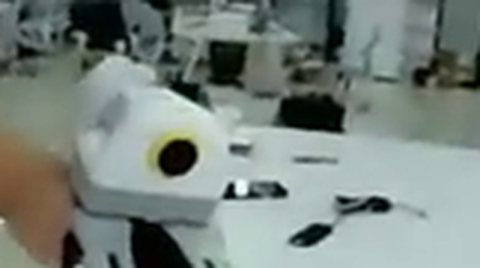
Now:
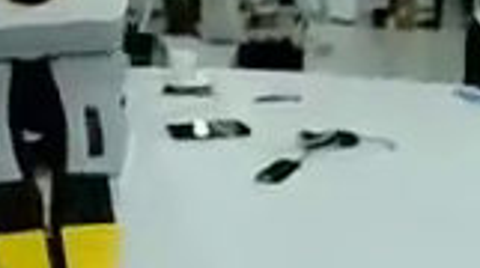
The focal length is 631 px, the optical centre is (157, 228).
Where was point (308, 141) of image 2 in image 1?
[342, 206]
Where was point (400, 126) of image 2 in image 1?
[434, 194]
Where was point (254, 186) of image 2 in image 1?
[288, 248]
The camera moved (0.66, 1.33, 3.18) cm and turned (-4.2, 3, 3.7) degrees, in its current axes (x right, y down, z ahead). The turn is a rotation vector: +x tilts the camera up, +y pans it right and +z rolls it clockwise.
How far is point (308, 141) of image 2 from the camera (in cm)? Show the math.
Same point in image 1: (342, 206)
Lens distortion: too large to triangulate
Depth ≈ 120.4 cm
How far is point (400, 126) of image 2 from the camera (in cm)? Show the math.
Same point in image 1: (434, 194)
Lens distortion: too large to triangulate
Depth ≈ 135.3 cm
